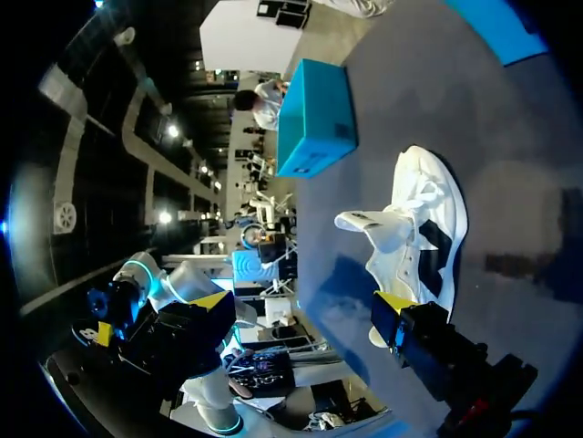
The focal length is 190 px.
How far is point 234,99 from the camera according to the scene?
4.074 ft

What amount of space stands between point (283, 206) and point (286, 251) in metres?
1.211

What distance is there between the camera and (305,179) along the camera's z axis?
845 mm

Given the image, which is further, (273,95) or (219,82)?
(219,82)

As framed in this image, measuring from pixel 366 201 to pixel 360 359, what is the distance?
0.428 meters

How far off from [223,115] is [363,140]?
8.039m

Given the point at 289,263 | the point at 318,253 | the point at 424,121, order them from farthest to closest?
the point at 289,263 > the point at 318,253 > the point at 424,121

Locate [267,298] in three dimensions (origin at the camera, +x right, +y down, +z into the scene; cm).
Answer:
(-87.0, 176.5, 426.0)

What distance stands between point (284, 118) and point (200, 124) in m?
7.690

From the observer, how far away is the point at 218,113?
6.240 meters

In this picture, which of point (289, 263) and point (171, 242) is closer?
point (289, 263)

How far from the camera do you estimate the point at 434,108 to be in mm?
215

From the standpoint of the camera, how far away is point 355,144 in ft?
1.471

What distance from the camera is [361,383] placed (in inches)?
60.50

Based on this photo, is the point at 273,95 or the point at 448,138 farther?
the point at 273,95

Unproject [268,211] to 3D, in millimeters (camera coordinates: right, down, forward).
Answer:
(-615, -227, 3261)

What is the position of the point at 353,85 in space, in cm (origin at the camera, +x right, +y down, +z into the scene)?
(13.9, -38.7, 41.8)

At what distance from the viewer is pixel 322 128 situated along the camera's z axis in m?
0.418

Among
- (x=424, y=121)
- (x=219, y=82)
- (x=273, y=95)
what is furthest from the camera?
(x=219, y=82)

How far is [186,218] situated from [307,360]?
6.712 m

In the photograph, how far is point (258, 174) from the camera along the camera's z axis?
6.548 metres

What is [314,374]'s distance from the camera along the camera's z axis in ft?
4.172

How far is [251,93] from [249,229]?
2.416 m
